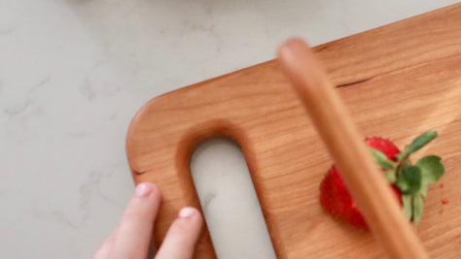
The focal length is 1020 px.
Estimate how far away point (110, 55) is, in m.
0.523
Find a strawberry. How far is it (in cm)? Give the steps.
Position in the image: (395, 175)
Edges: (321, 206), (440, 159)
Apparent size = sqrt((440 - 321)^2 + (206 - 159)^2) = 128 px
True size ≈ 5.9 cm
Depth = focal length * true size / apparent size = 1020 * 5.9 / 128 = 47.0 cm
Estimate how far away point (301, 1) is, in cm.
53.0
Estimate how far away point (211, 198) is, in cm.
51.3
